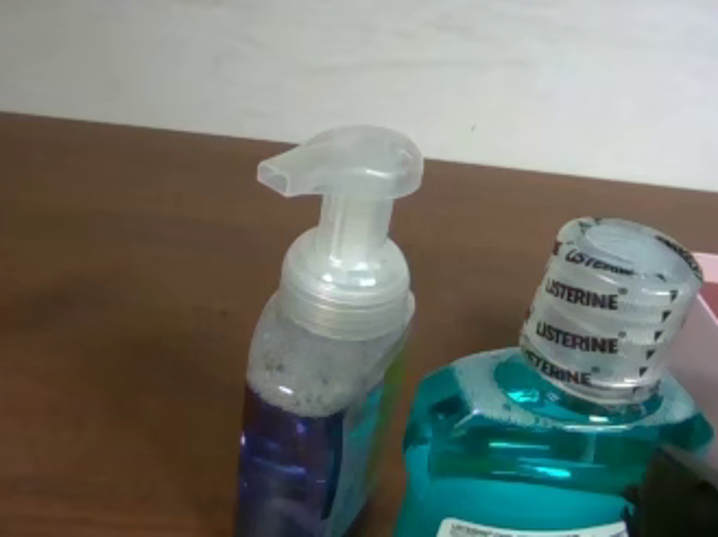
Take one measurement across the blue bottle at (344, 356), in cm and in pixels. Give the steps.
True size ≈ 5.0 cm
Edges: (251, 350), (401, 360)
Size in pixels = √((401 − 251)² + (360 − 350)²) = 150 px
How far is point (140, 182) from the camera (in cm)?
52.9
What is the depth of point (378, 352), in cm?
22.3
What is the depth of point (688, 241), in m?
0.543
